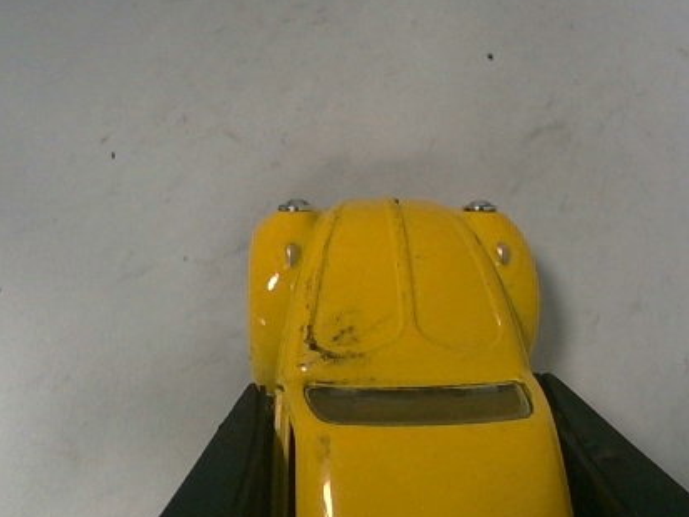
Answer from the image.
The Euclidean distance from the surface at (442, 307) to the yellow toy car located at (426, 514) measures 0.03 m.
The yellow toy car located at (426, 514) has a depth from the camera of 0.08 m.
Along the camera's viewing axis, the surface at (442, 307) is 0.09 m out.
The camera sees the surface at (125, 175) at a depth of 0.13 m.
The distance from the surface at (40, 174) to the surface at (144, 444) is 0.06 m.
The camera is separated from the surface at (40, 174) by 0.13 m.
In this image, the depth of the surface at (608, 264) is roughly 0.13 m.
